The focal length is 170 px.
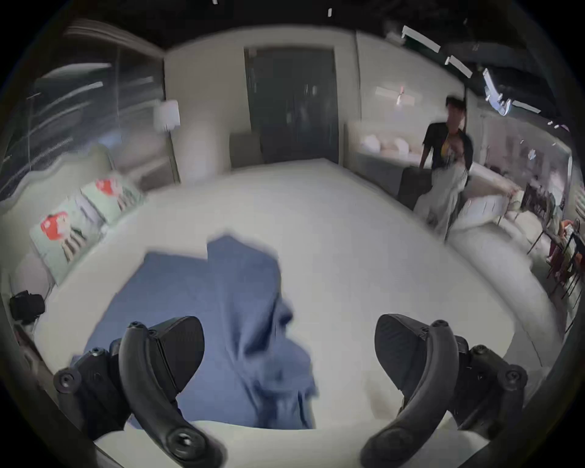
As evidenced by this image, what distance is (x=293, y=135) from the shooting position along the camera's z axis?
8.220ft

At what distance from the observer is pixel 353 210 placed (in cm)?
55.9

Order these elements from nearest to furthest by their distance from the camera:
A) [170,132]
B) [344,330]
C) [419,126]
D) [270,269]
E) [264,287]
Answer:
[344,330]
[264,287]
[270,269]
[170,132]
[419,126]

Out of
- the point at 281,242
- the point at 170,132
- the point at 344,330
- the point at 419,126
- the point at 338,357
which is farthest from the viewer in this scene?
the point at 419,126

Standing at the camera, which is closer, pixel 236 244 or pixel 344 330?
pixel 344 330

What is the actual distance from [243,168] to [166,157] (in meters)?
1.432

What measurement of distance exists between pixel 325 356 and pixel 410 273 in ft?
0.824

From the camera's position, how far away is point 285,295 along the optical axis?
0.982 feet

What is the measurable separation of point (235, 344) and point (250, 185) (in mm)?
820

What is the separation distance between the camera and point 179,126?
80.07 inches

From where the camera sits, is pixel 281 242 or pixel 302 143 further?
pixel 302 143

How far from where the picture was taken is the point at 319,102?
224.4 cm

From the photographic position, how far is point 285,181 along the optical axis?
0.893 m

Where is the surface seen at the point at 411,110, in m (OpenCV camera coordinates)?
(2.368, -2.490, 2.320)

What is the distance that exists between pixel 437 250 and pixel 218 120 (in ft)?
9.762

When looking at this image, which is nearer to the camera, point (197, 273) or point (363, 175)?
point (197, 273)

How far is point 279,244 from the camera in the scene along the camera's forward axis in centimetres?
42.9

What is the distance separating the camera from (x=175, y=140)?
211.9 cm

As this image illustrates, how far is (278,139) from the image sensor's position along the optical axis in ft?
8.233

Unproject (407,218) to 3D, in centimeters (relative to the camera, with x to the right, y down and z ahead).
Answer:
(38.8, -5.7, 50.0)

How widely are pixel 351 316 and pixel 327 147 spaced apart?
9.749ft

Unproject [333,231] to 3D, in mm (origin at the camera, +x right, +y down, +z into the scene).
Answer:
(112, -11, 464)

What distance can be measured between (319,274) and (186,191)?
107.4 centimetres
